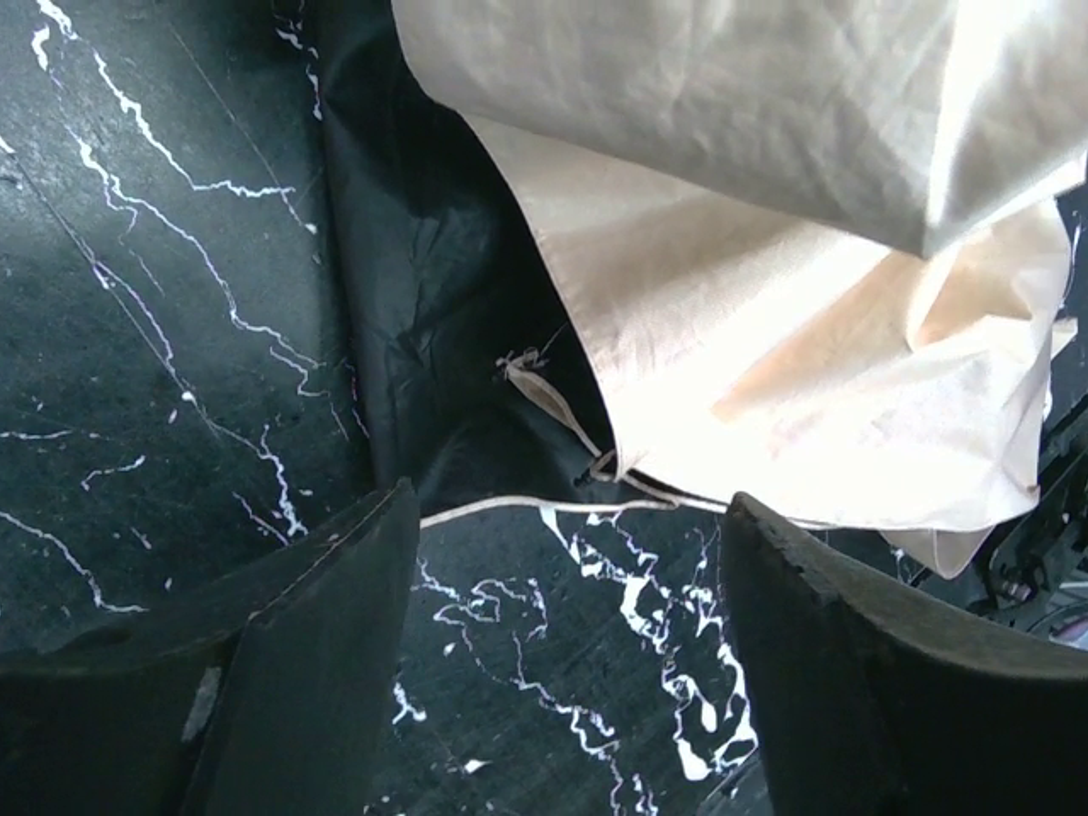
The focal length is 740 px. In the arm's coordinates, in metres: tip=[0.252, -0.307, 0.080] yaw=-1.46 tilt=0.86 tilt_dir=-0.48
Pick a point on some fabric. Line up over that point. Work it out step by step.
Fabric: pixel (786, 255)
Going straight down, the gripper lands at: (442, 443)
Offset right in the picture ≈ 0.052 m
Offset up in the picture ≈ 0.050 m
Picture right, in the arm's axes = (cos(yaw), sin(yaw)) = (cos(-1.46), sin(-1.46)) = (0.111, -0.994)
Picture up, in the arm's axes = (-sin(yaw), cos(yaw)) = (0.994, 0.111)
Move = offset right × picture right + offset up × picture up = 0.052 × (0.111, -0.994) + 0.050 × (0.994, 0.111) = (0.055, -0.046) m
Target = tip + move = (0.252, -0.307) + (0.055, -0.046) = (0.307, -0.353) m
Distance to move = √(0.055² + (-0.046)²) = 0.072 m
Lined up to begin with (within 0.02 m)? 0.072 ≥ 0.02, so no
